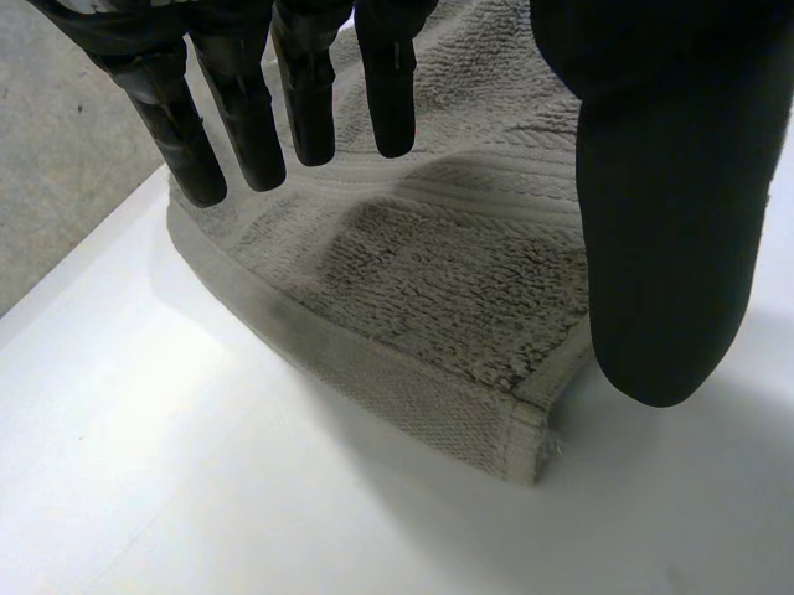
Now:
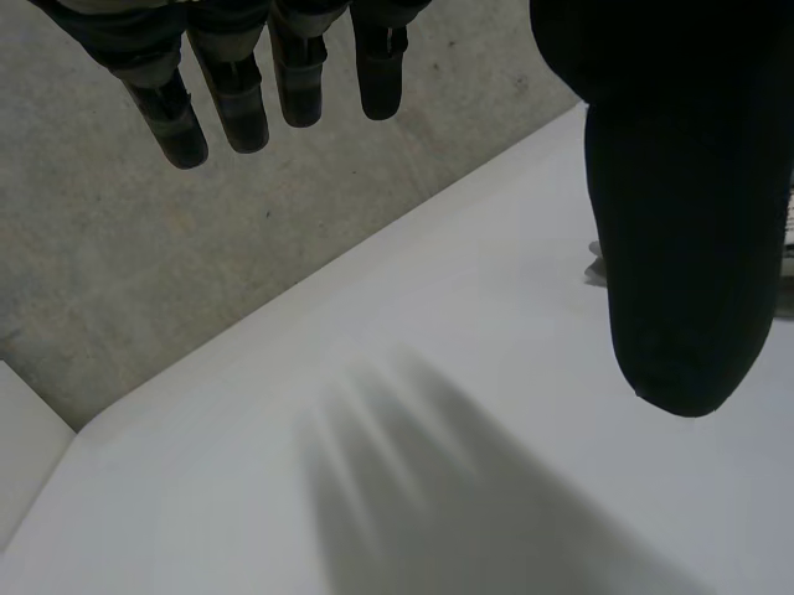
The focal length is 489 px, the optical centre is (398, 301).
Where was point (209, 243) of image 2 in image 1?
[15, 154]
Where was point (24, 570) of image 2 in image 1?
out of view
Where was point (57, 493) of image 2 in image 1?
out of view
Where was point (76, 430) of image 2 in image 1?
out of view
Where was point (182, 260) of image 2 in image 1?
out of view
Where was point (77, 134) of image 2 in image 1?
out of view
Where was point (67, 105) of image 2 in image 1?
out of view
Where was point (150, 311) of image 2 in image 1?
out of view
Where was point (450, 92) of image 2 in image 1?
out of view
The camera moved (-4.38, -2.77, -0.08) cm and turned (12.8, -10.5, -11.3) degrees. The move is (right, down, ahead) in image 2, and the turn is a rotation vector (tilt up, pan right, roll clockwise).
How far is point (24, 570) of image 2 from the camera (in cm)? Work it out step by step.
In image 1: out of view, so can't triangulate
Depth ≈ 34.5 cm
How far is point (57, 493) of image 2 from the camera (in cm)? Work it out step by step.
In image 1: out of view, so can't triangulate
Depth ≈ 44.8 cm
